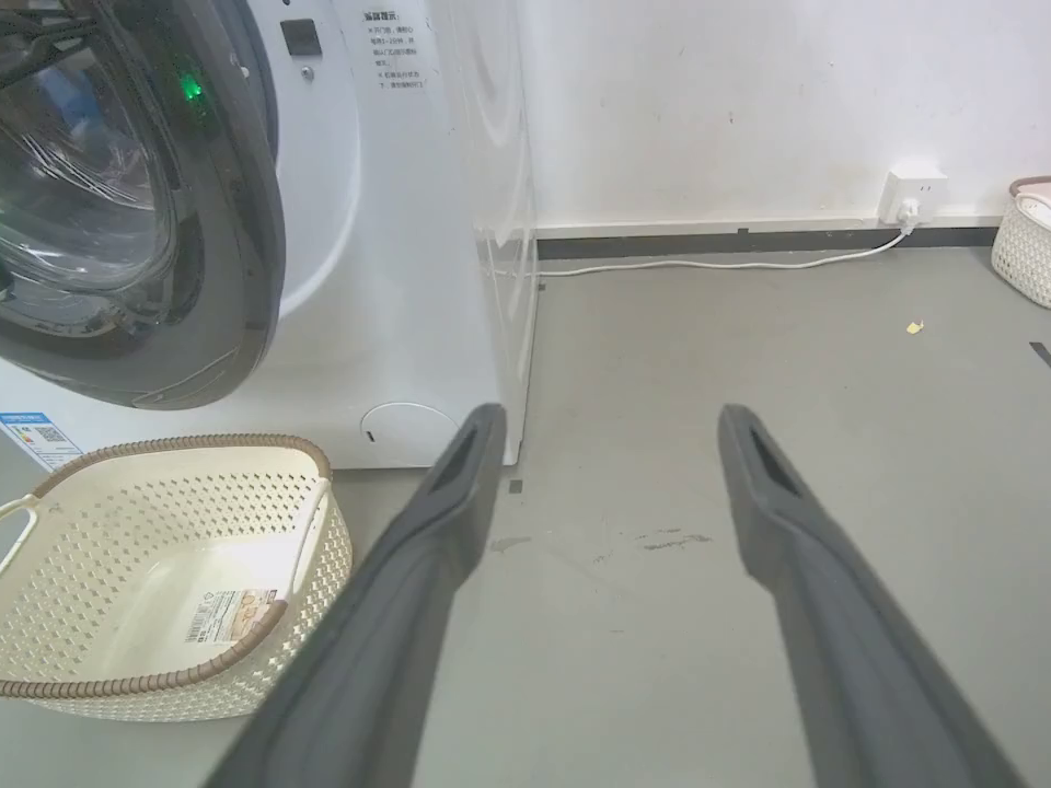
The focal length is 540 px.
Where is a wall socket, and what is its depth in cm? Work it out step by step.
Location: (919, 182)
Edge pixels: (884, 193), (945, 193)
Size in pixels = 945 - 884 = 61 px
True size ≈ 11.1 cm
Depth = focal length * true size / size in pixels = 540 * 11.1 / 61 = 98.3 cm
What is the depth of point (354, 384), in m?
0.568
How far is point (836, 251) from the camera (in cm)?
106.3
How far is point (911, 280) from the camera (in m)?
0.992
